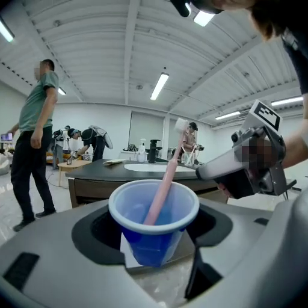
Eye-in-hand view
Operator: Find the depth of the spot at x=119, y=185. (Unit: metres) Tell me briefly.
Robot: From the viewpoint of this photo, the spot at x=119, y=185 is 0.25 metres away.
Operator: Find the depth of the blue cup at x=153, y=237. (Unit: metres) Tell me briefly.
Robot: From the viewpoint of this photo, the blue cup at x=153, y=237 is 0.06 metres away.
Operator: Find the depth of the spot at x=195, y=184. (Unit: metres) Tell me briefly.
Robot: From the viewpoint of this photo, the spot at x=195, y=184 is 0.34 metres away.
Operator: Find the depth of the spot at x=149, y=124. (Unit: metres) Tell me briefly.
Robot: From the viewpoint of this photo, the spot at x=149, y=124 is 4.10 metres away.
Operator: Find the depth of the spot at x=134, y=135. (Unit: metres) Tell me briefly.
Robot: From the viewpoint of this photo, the spot at x=134, y=135 is 3.90 metres away.
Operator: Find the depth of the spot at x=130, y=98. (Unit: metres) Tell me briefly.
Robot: From the viewpoint of this photo, the spot at x=130, y=98 is 3.26 metres away.
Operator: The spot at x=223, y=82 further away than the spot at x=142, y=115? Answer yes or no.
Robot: No.
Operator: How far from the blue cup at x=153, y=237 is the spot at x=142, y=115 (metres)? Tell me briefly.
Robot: The distance of the spot at x=142, y=115 from the blue cup at x=153, y=237 is about 4.36 metres.
